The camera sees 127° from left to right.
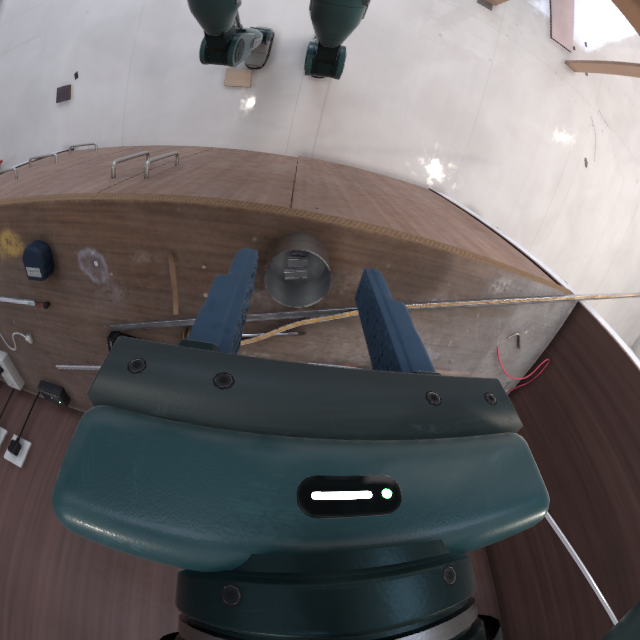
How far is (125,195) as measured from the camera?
0.317m

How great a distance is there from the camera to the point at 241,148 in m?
1.056

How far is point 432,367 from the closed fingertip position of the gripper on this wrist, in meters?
0.082

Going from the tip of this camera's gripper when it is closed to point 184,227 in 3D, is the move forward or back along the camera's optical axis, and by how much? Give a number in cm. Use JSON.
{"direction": "forward", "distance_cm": 18.8}

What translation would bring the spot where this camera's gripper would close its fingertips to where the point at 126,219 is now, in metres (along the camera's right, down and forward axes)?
(-0.262, -0.115, 0.169)

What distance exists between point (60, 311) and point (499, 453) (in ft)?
2.122

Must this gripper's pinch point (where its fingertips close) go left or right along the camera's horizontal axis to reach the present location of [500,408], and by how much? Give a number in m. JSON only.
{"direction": "right", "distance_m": 0.057}

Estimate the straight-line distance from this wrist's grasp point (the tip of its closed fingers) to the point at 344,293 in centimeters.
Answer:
27.2

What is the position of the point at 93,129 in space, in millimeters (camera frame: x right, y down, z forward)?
(-1089, -916, 862)

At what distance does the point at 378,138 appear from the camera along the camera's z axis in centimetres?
106.0

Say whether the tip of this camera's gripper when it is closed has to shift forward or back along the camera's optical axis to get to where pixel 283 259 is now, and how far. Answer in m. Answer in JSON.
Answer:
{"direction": "forward", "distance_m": 0.228}

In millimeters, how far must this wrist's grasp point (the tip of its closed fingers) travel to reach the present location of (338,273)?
253

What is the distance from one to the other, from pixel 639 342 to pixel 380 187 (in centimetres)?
428.9

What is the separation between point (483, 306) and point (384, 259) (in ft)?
0.703

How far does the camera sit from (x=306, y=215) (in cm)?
35.5

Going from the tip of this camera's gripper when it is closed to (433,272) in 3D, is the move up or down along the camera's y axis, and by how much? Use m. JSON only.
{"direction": "up", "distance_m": 0.047}

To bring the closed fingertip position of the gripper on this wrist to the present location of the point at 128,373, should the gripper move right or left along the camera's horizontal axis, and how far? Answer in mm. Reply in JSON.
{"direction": "left", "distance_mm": 36}

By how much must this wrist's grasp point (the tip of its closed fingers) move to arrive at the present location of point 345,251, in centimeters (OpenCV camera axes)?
(4.0, -6.8, 22.7)

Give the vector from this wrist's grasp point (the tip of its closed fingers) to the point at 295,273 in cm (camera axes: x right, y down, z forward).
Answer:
(-2.7, -3.9, 23.8)

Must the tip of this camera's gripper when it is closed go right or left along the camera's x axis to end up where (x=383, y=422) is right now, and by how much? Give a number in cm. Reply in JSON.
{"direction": "right", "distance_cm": 2.0}
